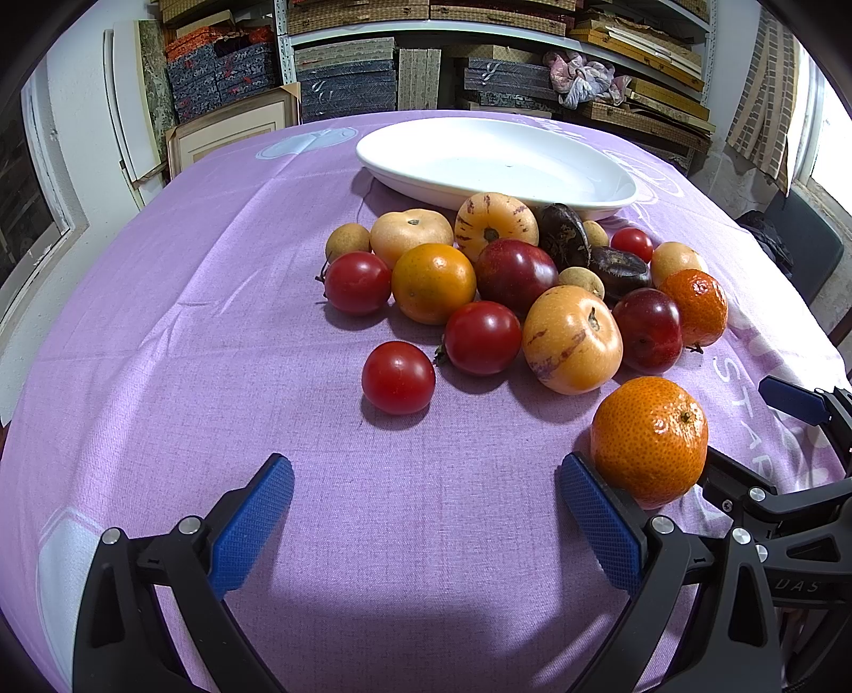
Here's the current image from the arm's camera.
Quick check: width of the small red tomato located at 483,333? Answer: 1.2 inches
What is the true 3D distance from the small red tomato located at 483,333 to the white plate located at 436,162? Answer: 9.7 inches
how far between the purple cloth located at 430,559 and the cherry tomato located at 398,376 Answer: 2.5 inches
Jaw opening for the cherry tomato located at 398,376? Answer: 1.0 inches
between the white plate and the purple cloth which is further from camera Answer: the white plate
Estimate how far from the lens the small red tomato located at 483,333 is. Answer: 4.8 inches
